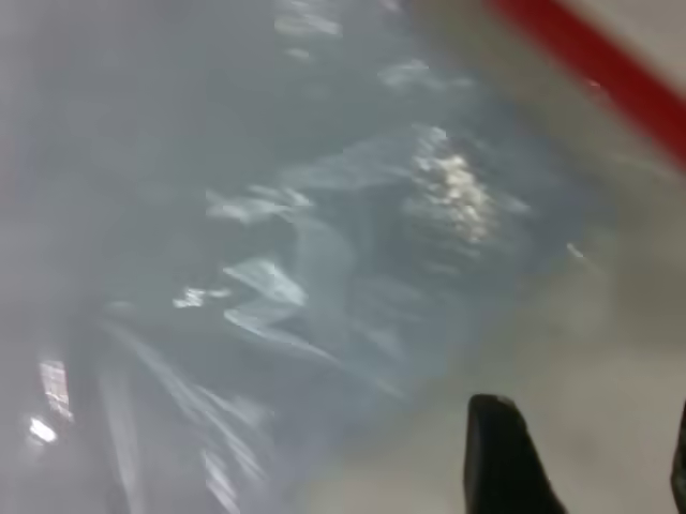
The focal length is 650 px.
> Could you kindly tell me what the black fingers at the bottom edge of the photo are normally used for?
Gripping and picking up objects
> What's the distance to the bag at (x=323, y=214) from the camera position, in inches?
Approximately 6.8 inches.
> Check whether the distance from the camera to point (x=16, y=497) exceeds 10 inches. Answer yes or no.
No.
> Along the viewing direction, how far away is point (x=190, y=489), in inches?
Approximately 7.5 inches.
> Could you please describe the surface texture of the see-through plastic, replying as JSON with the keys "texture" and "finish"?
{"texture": "wrinkled", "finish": "shiny"}
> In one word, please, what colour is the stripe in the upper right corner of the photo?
Red
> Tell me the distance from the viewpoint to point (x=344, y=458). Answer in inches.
Approximately 7.2 inches.
